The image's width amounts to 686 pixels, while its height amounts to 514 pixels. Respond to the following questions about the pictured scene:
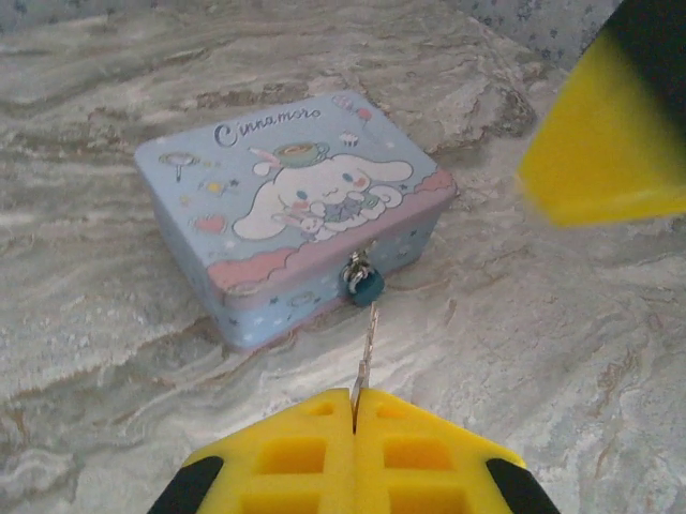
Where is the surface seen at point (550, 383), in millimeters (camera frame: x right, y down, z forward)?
(140, 87, 288)

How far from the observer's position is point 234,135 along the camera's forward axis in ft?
0.898

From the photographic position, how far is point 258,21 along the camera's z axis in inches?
20.91

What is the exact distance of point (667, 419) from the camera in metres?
0.287

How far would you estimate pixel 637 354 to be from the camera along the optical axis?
12.45 inches

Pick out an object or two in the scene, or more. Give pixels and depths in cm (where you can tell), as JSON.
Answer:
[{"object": "padlock", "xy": [361, 283], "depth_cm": 27.4}, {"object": "tin", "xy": [291, 205], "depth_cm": 24.6}, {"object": "key", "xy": [368, 352]}]

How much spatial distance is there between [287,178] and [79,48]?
0.339 m

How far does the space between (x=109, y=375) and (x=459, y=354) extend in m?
0.221

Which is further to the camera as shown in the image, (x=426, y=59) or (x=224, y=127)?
(x=426, y=59)

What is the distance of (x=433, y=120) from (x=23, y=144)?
1.258 feet

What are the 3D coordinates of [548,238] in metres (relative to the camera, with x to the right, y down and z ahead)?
(0.180, -0.018, 0.378)

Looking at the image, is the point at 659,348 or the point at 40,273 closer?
the point at 40,273

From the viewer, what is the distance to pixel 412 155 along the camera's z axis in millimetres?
294

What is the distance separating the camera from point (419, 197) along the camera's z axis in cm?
27.0

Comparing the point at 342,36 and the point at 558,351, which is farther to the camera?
the point at 342,36

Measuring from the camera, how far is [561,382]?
0.291 meters

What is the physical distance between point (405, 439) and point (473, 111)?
18.94 inches

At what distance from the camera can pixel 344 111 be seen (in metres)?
0.312
